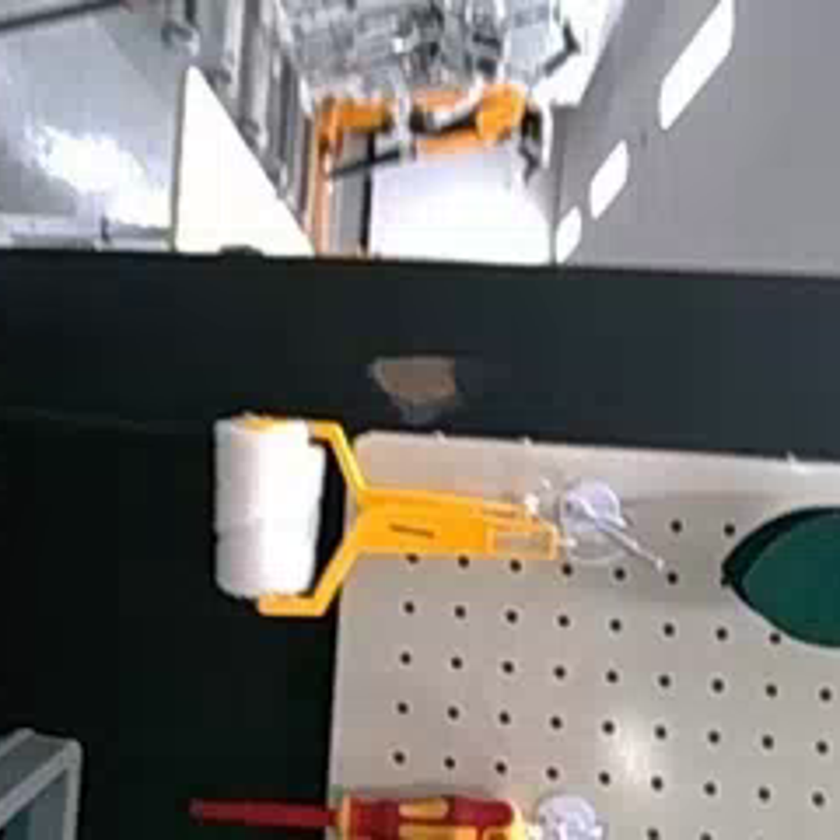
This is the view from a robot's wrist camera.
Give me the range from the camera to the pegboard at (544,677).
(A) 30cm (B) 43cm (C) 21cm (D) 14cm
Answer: (B)
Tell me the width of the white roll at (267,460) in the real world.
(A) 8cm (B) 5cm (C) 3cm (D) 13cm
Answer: (B)
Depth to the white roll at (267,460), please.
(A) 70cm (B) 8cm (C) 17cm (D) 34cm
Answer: (D)
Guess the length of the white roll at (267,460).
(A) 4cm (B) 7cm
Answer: (B)
